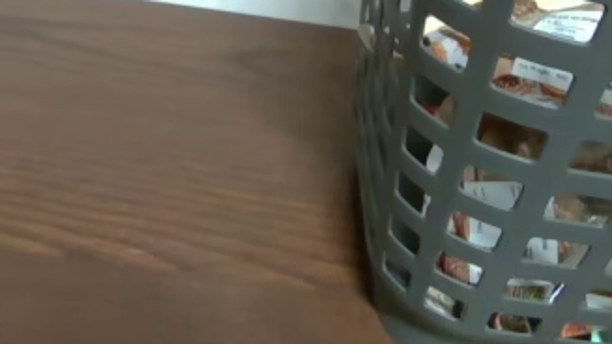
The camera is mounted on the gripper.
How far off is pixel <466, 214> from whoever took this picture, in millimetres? About 230 millimetres from the camera.
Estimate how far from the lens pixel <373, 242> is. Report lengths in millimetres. Estimated at 299 millimetres.
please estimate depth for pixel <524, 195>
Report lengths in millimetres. It's 216 millimetres away.
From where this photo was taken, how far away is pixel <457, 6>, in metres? Looks like 0.192 metres.
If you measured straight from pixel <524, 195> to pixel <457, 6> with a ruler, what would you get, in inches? About 2.8 inches.
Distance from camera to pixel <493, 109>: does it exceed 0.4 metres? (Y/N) N
